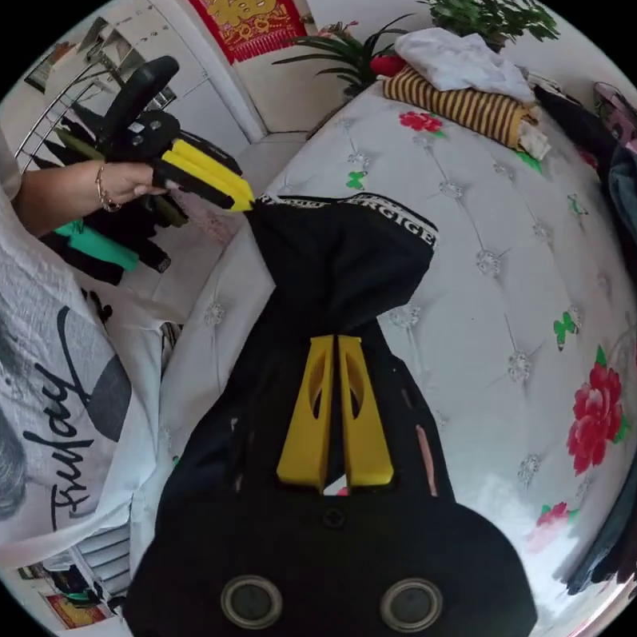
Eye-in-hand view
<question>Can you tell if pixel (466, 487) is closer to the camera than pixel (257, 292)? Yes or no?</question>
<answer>yes</answer>
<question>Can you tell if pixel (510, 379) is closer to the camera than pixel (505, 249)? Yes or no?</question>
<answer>yes</answer>
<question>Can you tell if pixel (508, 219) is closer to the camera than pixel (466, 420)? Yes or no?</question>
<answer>no</answer>
